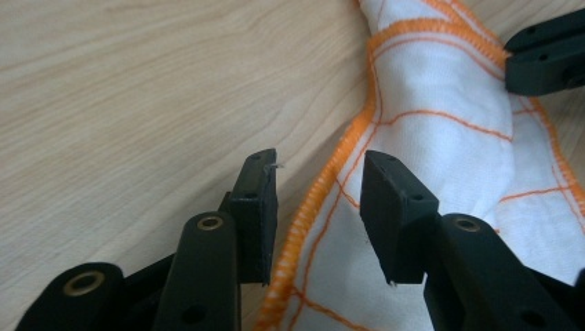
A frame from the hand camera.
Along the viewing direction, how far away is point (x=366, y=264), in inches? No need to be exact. 5in
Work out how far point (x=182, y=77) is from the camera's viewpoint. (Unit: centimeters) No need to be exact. 14cm
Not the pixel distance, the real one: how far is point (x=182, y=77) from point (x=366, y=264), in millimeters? 117mm
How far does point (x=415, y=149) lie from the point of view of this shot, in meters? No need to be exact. 0.12m
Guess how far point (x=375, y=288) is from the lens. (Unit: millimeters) 117mm
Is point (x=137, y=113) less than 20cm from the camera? Yes
